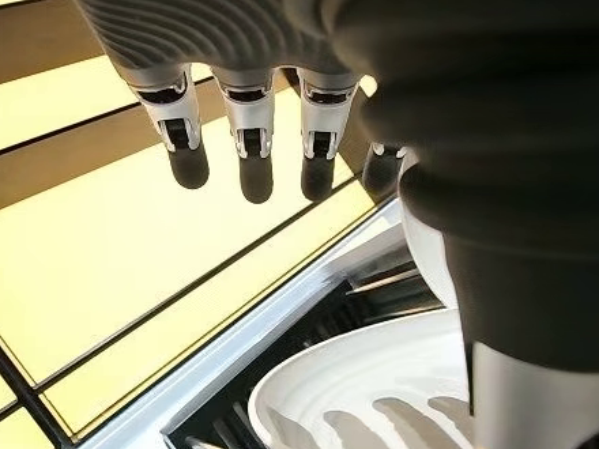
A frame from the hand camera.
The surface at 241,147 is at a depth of 6.8 in.
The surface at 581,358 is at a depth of 2.3 in.
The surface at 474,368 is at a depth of 2.7 in.
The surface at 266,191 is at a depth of 7.8 in.
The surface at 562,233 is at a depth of 2.1 in.
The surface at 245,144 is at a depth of 6.7 in.
